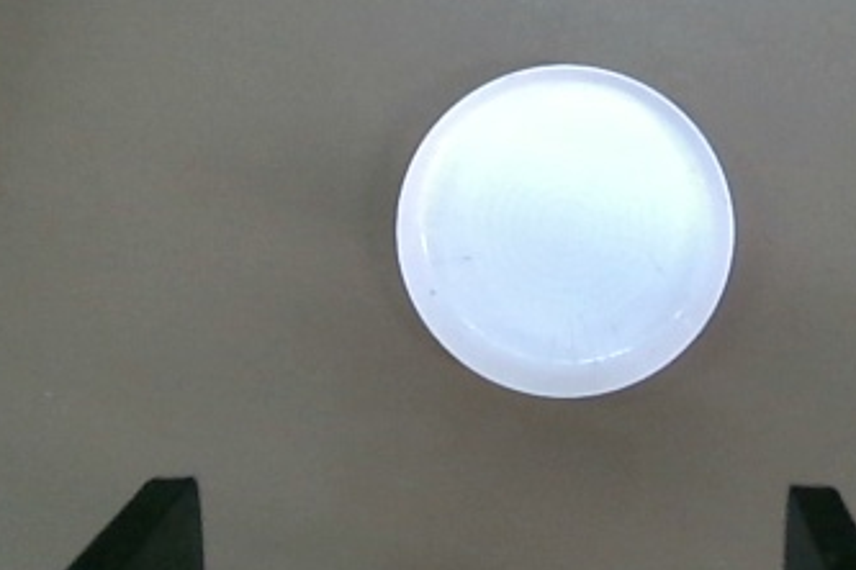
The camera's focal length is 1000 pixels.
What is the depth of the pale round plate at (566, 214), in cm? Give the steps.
Real span ≈ 18.6 cm
Edges: (397, 232), (731, 232)
Span in pixels = 731 - 397 = 334 px
Depth = focal length * real span / span in pixels = 1000 * 18.6 / 334 = 55.7 cm
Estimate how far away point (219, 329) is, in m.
0.575
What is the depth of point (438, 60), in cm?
55.8
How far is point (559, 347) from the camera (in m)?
0.568
